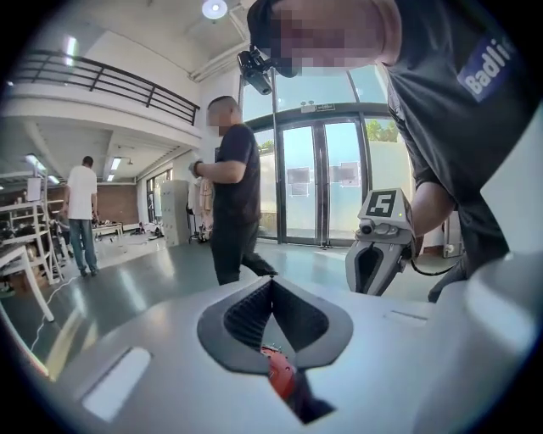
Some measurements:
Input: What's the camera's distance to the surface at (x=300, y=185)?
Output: 2.19 metres
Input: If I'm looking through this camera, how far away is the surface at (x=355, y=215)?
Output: 1.91 metres
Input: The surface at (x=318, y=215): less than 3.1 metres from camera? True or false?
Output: True
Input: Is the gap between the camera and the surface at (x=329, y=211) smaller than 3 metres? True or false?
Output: True
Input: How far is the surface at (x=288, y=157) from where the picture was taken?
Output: 2.20 metres
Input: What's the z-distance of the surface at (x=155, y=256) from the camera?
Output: 1.76 metres
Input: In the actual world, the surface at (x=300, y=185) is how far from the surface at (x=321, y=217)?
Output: 0.66 metres
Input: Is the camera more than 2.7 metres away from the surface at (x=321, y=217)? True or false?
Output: False
